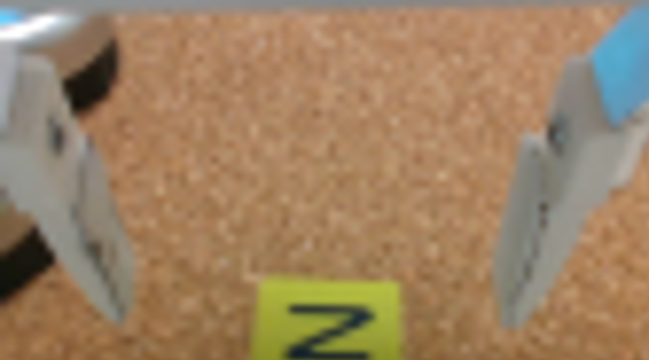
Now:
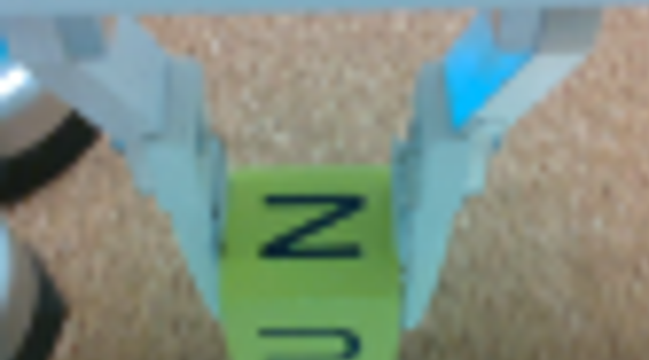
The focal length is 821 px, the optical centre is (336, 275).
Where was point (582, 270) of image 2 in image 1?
out of view
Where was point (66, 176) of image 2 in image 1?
[8, 302]
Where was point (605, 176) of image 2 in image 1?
[600, 357]
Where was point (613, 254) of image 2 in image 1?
out of view
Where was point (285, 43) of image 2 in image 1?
[268, 180]
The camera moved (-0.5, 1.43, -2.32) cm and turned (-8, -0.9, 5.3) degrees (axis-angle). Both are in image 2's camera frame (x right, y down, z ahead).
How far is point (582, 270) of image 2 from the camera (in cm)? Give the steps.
Same point in image 1: out of view, so can't triangulate
Depth by eye ≈ 23.7 cm
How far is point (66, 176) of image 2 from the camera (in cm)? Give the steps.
Same point in image 1: (8, 302)
Lens distortion: small
With the camera's turn undone = (8, 302) rotated by (8, 0.9, -5.3) degrees = (21, 217)
Shift in x = 21 - 66 = -45 px
Pixels from centre = 21 - 336 = -315 px
Depth = (focal length × move right - pixels from centre × move ahead) / shift = (821 × (-0.5) - (-315) × (-2.32)) / (-45) = (-410.5 - 730.8) / (-45) = -1141.3 / (-45) = 25.4 cm
